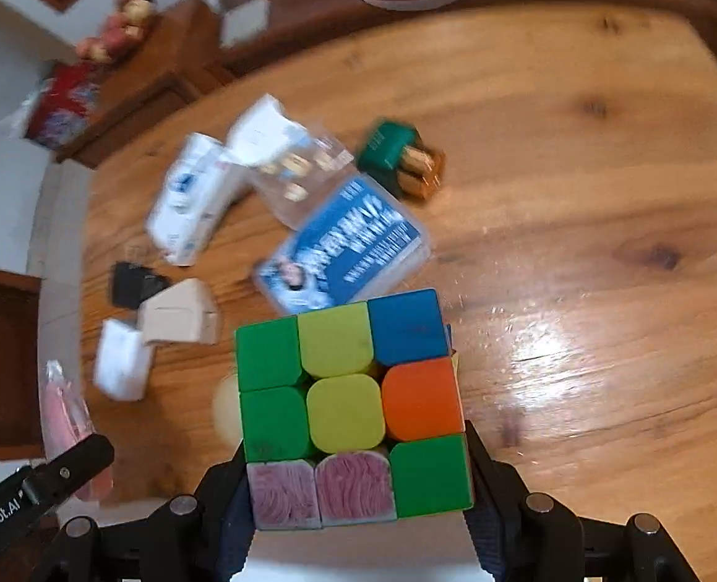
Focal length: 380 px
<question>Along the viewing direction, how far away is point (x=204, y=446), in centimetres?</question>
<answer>24.6 cm</answer>
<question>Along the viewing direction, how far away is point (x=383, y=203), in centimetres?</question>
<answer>20.5 cm</answer>
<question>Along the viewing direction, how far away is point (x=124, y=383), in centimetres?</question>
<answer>25.5 cm</answer>
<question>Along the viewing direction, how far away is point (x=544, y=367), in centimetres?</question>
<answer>19.1 cm</answer>
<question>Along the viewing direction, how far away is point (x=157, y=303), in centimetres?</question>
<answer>25.2 cm</answer>
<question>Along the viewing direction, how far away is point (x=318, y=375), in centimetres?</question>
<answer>9.3 cm</answer>
